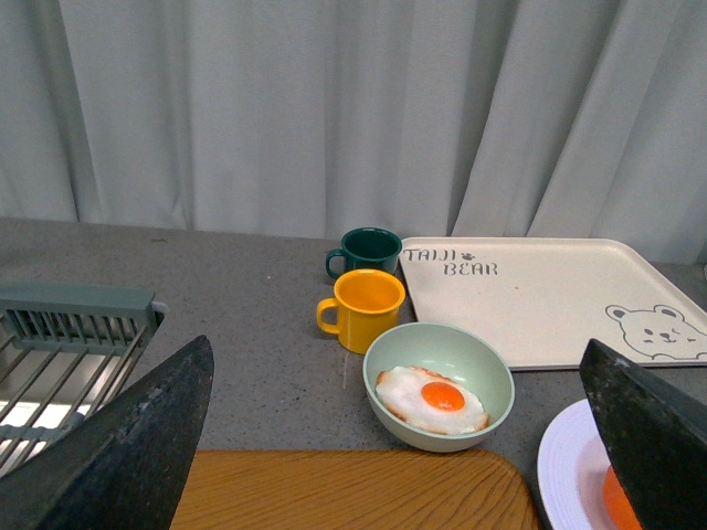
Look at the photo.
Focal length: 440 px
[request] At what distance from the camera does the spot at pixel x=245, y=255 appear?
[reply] about 0.65 m
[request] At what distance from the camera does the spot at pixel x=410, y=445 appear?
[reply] about 0.40 m
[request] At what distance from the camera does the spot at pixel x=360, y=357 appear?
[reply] about 0.49 m
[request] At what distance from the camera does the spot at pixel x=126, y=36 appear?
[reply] about 0.54 m
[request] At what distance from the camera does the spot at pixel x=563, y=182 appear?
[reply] about 0.63 m
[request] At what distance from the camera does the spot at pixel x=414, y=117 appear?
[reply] about 0.58 m
